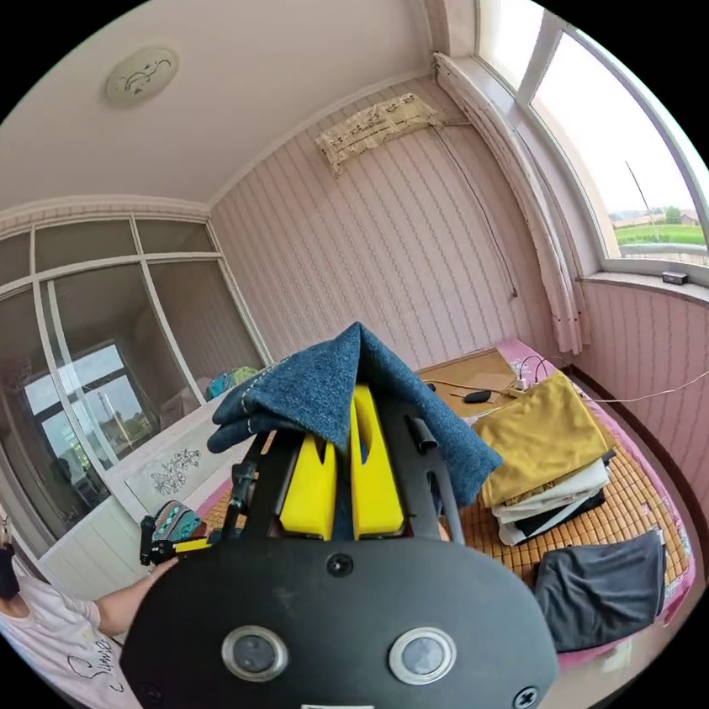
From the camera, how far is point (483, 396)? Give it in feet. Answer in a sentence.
The distance between the camera and point (483, 396) comes out to 4.1 feet.
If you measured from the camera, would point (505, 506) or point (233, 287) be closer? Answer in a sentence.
Between point (505, 506) and point (233, 287), the one more in the foreground is point (505, 506).
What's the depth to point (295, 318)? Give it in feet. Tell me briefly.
The depth of point (295, 318) is 7.6 feet.
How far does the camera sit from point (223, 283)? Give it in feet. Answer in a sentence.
Relative to the camera, point (223, 283) sits at a depth of 7.6 feet.
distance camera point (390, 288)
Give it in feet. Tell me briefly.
The scene depth at point (390, 288) is 6.5 feet.
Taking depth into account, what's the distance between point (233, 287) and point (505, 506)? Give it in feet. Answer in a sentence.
The real-world distance between point (233, 287) and point (505, 506) is approximately 9.1 feet.
